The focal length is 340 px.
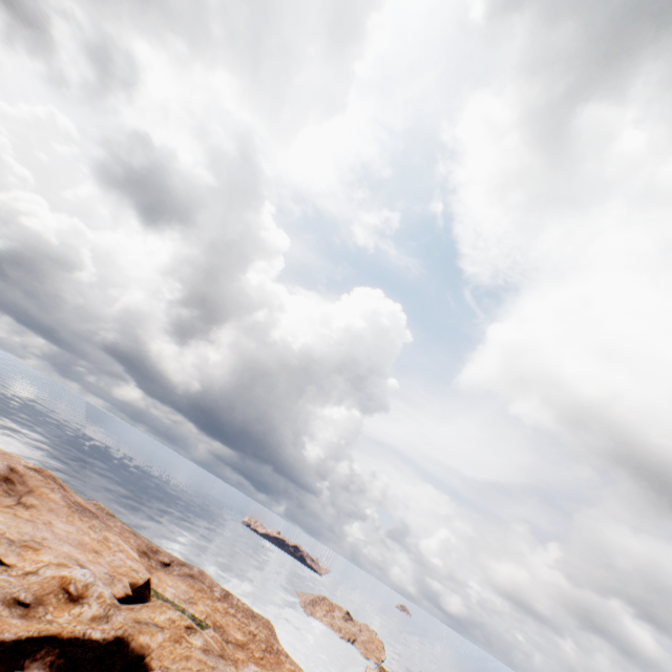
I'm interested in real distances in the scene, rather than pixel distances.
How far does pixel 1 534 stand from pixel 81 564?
5.85m

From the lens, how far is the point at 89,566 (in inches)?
1006

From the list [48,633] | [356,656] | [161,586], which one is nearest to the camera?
[48,633]

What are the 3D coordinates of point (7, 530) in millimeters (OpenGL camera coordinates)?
(-22034, -13079, -22562)

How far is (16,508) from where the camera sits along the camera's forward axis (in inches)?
1037

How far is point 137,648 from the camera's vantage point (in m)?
19.5

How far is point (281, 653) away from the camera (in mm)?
40250

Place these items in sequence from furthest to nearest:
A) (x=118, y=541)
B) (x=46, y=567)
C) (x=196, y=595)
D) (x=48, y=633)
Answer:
(x=196, y=595)
(x=118, y=541)
(x=46, y=567)
(x=48, y=633)

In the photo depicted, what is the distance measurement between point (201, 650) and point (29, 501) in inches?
739

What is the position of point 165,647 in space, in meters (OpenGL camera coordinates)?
(-10.55, -19.26, -20.78)

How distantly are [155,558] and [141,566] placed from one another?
31.8ft

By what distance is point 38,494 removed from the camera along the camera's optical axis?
2927cm

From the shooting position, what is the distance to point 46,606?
1858 cm

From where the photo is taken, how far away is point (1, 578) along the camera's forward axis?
18.8 metres

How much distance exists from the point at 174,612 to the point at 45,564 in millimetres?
9229

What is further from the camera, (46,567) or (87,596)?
(46,567)

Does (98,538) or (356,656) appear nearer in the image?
(98,538)

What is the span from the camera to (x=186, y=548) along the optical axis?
79688 mm

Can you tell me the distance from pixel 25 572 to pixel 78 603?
408 cm

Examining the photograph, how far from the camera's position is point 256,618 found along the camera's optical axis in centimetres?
4319

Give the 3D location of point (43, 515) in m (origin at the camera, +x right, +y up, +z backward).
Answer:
(-24.30, -14.88, -27.92)

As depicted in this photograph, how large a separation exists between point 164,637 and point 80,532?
1380cm

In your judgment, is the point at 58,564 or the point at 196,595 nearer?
the point at 58,564
